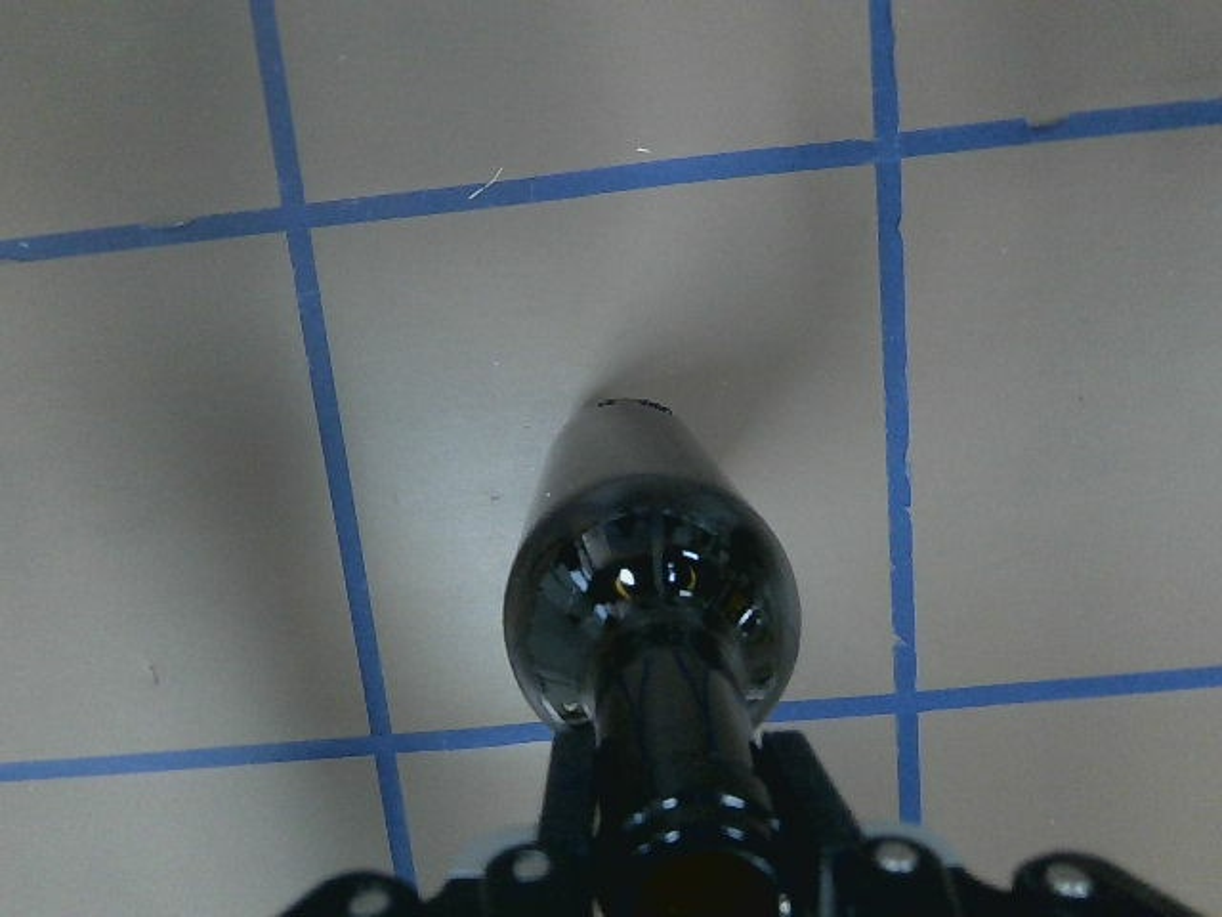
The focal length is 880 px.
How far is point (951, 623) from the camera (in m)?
0.389
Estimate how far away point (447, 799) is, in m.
0.417
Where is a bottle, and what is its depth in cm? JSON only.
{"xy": [652, 593], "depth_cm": 19.4}
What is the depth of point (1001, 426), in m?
0.370
